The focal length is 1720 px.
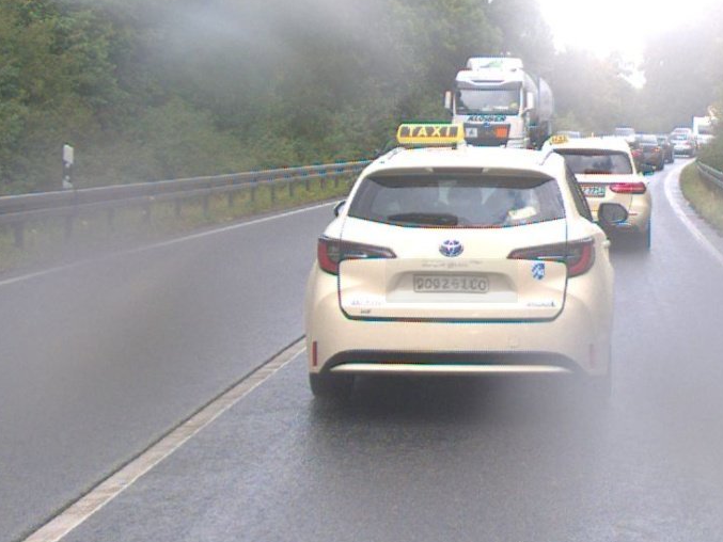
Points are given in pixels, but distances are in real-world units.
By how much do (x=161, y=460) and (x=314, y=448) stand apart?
2.94 ft

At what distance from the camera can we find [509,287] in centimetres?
903

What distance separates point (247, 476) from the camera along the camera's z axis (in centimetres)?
801

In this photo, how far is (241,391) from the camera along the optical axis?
10.6 meters

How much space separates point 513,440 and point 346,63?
5793 centimetres

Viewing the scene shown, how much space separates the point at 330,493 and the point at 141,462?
1.18m

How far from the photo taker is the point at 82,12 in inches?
1458

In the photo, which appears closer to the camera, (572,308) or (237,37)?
(572,308)

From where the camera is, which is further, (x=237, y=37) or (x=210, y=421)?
(x=237, y=37)

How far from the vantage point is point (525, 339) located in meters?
9.00

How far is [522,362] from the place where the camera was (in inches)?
355

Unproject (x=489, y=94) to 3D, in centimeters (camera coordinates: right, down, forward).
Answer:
(444, -584, 5986)

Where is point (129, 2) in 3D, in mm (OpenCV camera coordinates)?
(-4822, -5383, 36688)

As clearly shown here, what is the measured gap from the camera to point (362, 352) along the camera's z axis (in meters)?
9.15

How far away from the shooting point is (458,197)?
32.2ft

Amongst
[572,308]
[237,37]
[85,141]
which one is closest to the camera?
[572,308]

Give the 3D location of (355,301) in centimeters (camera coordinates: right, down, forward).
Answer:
(-3, 15, 917)

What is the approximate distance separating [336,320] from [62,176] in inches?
760

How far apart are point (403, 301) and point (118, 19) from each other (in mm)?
28761

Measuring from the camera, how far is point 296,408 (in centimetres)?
948

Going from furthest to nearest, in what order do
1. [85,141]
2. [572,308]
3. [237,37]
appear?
[237,37], [85,141], [572,308]

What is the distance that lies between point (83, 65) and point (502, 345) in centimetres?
2599
